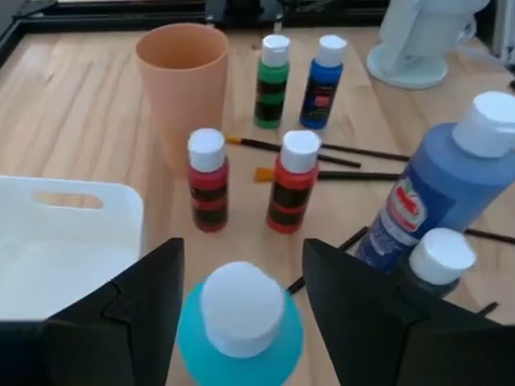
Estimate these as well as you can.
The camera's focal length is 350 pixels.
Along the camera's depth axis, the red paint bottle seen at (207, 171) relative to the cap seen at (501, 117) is farther.
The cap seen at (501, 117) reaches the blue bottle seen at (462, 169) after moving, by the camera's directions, 0.7cm left, 2.4cm down and 1.6cm forward.
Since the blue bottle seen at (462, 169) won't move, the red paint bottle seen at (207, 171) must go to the right in the image to meet it.
